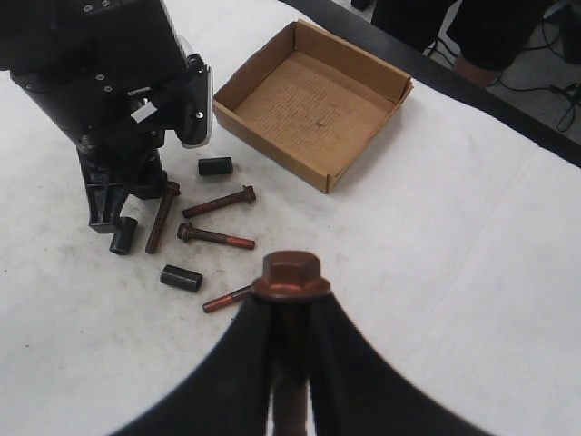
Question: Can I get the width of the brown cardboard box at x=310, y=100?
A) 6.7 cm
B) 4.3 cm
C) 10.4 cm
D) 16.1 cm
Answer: D)

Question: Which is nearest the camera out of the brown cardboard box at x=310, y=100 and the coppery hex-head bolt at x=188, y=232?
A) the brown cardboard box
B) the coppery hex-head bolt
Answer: B)

